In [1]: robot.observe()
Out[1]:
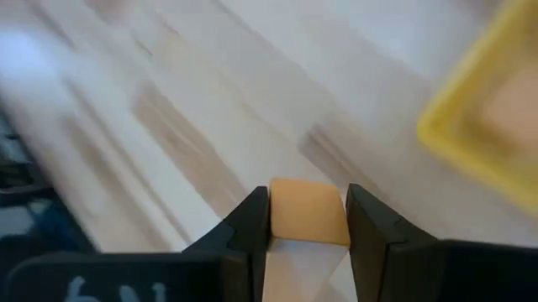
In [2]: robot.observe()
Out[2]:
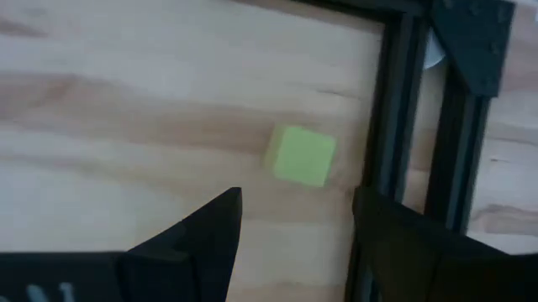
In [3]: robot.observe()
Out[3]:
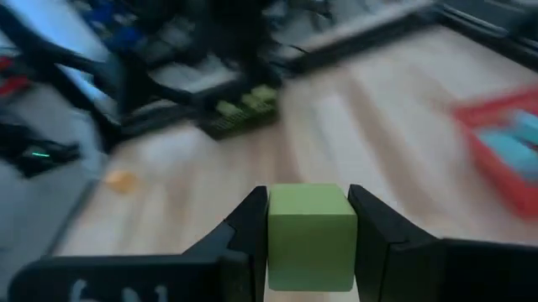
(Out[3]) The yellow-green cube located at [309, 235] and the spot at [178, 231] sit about 0.31m from each other.
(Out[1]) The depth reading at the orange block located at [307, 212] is 0.09m.
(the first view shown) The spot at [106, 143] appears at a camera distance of 0.28m.
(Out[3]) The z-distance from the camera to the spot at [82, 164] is 0.60m.
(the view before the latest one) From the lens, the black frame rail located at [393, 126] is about 0.17m away.
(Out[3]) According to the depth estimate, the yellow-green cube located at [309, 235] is 0.08m from the camera.
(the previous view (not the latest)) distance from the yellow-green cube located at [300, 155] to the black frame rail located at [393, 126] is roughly 0.07m
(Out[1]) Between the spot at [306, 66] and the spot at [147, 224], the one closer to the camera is the spot at [306, 66].
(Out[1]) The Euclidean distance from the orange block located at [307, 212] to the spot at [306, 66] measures 0.13m.
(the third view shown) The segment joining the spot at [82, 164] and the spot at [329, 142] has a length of 0.56m.
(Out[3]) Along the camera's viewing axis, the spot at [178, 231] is 0.36m out.
